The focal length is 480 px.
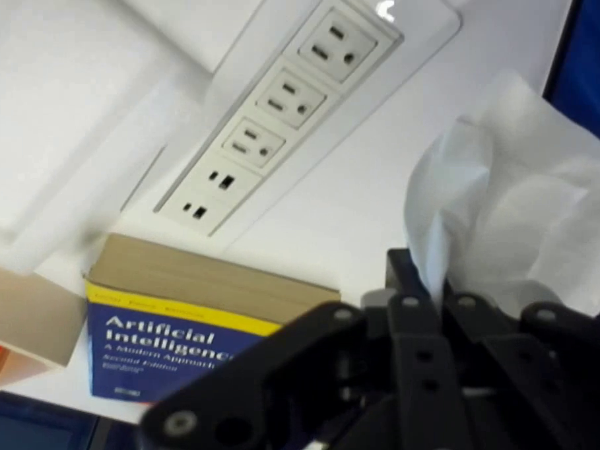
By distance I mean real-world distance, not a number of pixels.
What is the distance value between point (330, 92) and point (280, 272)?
175 millimetres

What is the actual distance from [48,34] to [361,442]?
0.235 m

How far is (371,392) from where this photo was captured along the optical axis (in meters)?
0.125

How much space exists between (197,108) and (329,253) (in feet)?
0.503

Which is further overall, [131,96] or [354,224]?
[354,224]

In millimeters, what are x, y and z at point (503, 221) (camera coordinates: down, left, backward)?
(-1, -65, -153)

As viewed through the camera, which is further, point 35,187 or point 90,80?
point 35,187

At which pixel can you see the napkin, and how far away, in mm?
(529, 213), 154 mm

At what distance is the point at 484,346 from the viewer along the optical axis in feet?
0.330

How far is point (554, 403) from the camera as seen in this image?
0.267 feet

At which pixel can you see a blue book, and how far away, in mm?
(160, 357), 417 mm

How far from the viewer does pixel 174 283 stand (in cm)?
35.0

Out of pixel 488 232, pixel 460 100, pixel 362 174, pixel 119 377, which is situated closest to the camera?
pixel 488 232

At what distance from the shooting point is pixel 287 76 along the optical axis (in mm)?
245

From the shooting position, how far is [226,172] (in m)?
0.300

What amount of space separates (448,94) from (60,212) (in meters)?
0.245

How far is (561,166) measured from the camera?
6.11 inches

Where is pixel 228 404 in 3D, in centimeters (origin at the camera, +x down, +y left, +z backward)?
(3.3, 1.3, -9.0)

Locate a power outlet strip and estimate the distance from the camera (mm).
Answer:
[278,113], 263 mm

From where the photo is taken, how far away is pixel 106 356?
0.418 meters
